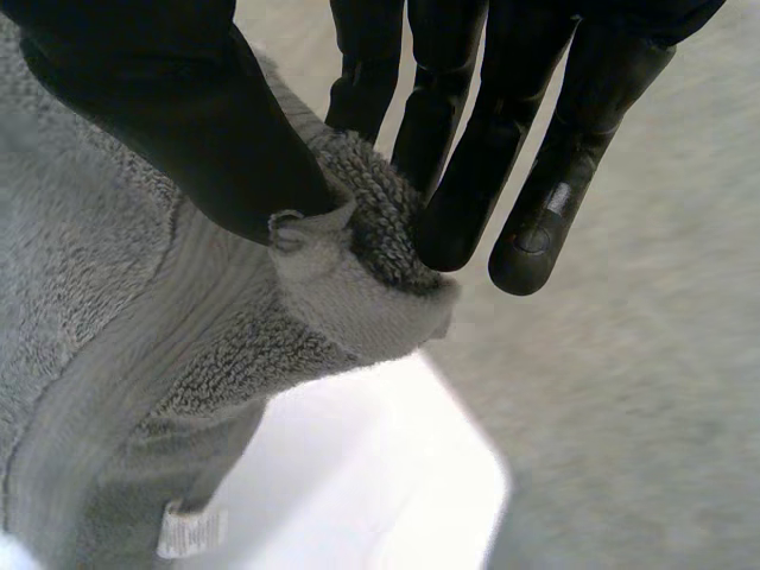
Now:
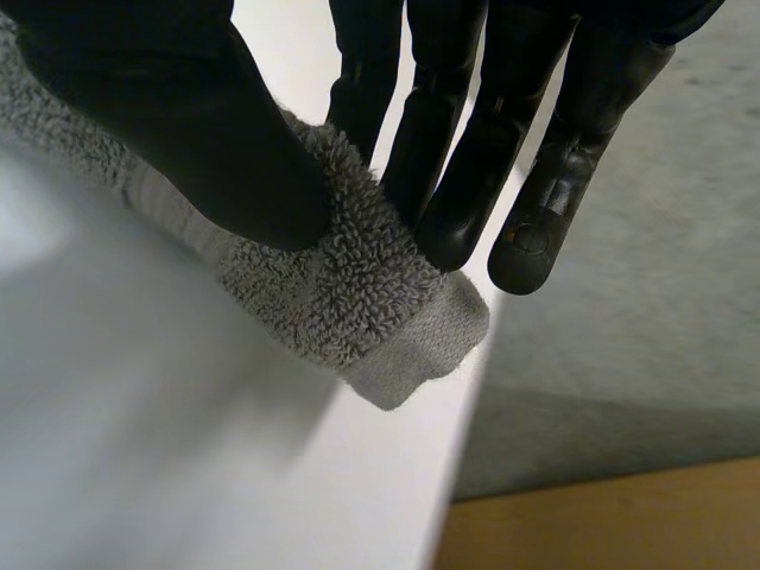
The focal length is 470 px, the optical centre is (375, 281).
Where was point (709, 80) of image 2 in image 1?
[644, 412]
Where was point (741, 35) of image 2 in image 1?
[659, 385]
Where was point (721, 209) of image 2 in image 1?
[683, 518]
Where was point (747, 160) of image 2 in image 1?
[693, 479]
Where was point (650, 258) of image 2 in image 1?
[629, 554]
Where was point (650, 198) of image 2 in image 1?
[617, 500]
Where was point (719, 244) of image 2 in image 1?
[690, 550]
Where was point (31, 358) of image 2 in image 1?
out of view
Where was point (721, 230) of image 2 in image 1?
[688, 538]
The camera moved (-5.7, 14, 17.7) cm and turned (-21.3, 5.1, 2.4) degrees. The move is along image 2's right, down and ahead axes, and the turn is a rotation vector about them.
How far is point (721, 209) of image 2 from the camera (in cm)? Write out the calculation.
Match in image 1: (683, 518)
Lens distortion: small
Without the rotation = (683, 518) rotated by (21.3, -5.1, -2.4) degrees = (605, 310)
Disparity in x = 605 − 721 = -116 px
Pixels from centre = 605 − 375 = 230 px
Depth = (focal length × move right − pixels from centre × move ahead) / disparity = (470 × (-5.7) − 230 × 17.7) / (-116) = (-2679 − 4071) / (-116) = -6750 / (-116) = 58.2 cm
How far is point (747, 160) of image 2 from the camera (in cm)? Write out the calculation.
Match in image 1: (693, 479)
Lens distortion: small
Without the rotation = (693, 479) rotated by (21.3, -5.1, -2.4) degrees = (619, 278)
Disparity in x = 619 − 747 = -128 px
Pixels from centre = 619 − 375 = 244 px
Depth = (focal length × move right − pixels from centre × move ahead) / disparity = (470 × (-5.7) − 244 × 17.7) / (-128) = (-2679 − 4318.8) / (-128) = -6997.8 / (-128) = 54.7 cm
